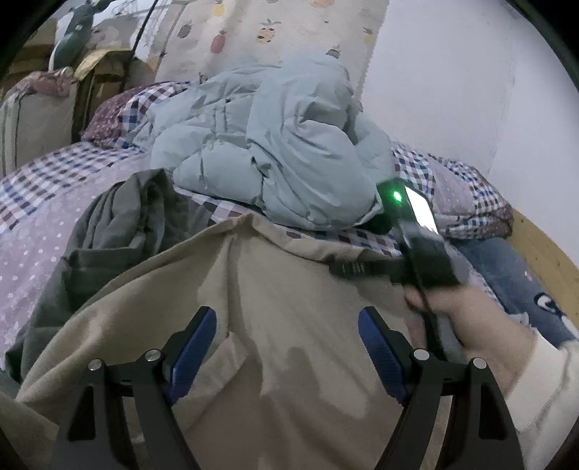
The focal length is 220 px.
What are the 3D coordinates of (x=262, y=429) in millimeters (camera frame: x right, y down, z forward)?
(-15, 119, 113)

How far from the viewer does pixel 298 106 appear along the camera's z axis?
301 millimetres

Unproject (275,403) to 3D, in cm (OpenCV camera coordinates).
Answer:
(-0.7, 11.3, 13.6)

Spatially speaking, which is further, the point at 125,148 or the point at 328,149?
the point at 125,148

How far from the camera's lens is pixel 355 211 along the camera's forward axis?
12.87 inches

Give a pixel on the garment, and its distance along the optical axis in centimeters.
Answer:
[119,231], 15.5 centimeters

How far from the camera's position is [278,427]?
0.391ft

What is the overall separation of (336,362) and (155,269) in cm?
17.7

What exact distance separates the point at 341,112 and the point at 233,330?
0.384m

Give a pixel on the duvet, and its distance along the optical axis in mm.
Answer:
[274, 152], 326 mm

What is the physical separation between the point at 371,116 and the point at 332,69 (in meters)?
0.704

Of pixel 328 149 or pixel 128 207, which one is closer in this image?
pixel 128 207

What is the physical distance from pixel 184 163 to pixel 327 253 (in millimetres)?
288

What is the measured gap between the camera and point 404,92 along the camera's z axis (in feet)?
2.625

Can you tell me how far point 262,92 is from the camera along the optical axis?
14.77 inches

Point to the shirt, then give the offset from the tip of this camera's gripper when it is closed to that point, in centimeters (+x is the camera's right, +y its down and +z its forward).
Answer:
(289, 289), offset (0.5, 0.9, 11.9)

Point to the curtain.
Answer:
(274,32)

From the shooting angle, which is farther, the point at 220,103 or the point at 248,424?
the point at 220,103

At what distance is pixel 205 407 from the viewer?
106 millimetres

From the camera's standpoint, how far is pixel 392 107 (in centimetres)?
85.6

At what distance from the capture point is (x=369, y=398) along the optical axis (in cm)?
15.9
